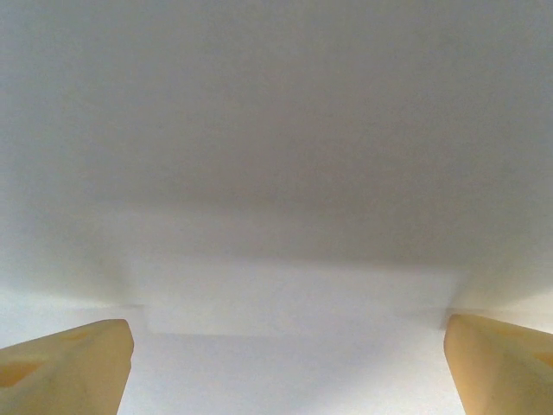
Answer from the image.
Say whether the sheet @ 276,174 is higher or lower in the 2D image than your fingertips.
higher

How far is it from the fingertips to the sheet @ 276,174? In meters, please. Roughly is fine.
0.05 m

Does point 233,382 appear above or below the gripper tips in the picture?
below

